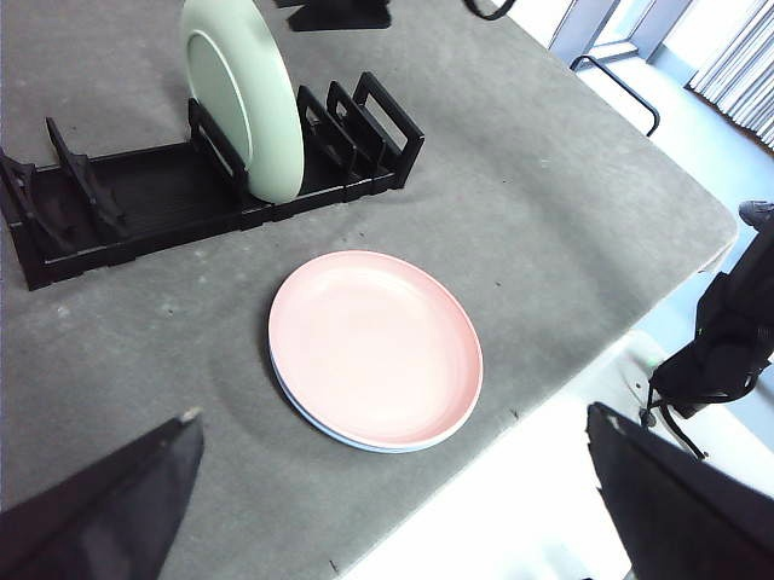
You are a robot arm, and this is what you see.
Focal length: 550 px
**Scanning this image left to right, as in English, would you reach the rack near (81, 214) after or before the centre?**
before

**Would the rack near (81, 214) be left of centre in a horizontally flipped copy of this image?**
no

